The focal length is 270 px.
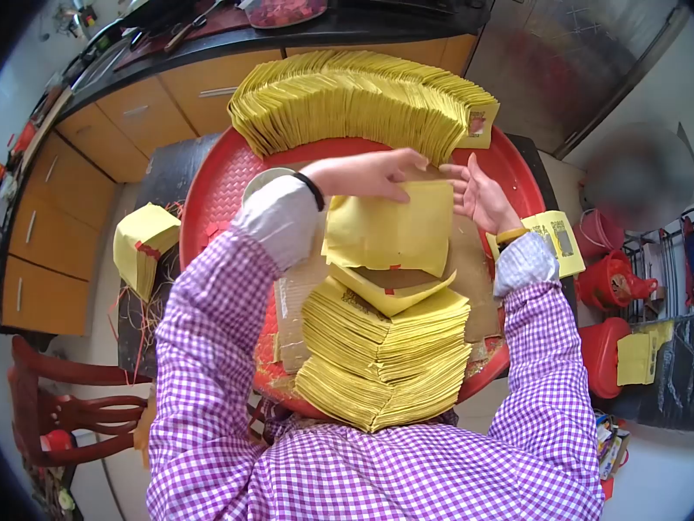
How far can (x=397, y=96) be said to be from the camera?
0.417 metres

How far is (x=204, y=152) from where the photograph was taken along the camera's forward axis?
566 mm

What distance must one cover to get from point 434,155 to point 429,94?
13.0 centimetres

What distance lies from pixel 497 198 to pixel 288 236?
0.950 feet

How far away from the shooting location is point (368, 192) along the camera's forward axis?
0.312 m

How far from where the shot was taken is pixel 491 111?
46.3 cm

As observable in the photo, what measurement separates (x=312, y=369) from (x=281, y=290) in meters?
0.196

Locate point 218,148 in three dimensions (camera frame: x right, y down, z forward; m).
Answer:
(-0.287, -0.245, 0.505)

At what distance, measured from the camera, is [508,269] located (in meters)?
0.341

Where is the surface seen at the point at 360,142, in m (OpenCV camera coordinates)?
(0.026, -0.255, 0.543)

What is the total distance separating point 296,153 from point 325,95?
0.149 m

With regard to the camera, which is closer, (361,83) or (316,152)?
(361,83)

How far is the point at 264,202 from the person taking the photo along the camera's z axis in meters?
0.270

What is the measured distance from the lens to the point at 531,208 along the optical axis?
0.488 metres

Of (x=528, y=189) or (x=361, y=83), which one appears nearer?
(x=361, y=83)

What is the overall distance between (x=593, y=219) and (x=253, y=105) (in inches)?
66.68

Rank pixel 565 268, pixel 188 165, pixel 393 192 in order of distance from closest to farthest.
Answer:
pixel 393 192 → pixel 565 268 → pixel 188 165

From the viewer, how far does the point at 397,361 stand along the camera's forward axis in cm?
30.4

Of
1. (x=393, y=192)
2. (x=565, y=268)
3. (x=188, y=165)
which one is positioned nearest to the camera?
(x=393, y=192)

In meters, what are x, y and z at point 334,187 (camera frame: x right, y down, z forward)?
(-0.015, -0.080, 0.290)

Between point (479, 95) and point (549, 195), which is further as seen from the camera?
point (549, 195)

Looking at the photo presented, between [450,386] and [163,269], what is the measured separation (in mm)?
572

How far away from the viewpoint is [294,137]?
519 mm
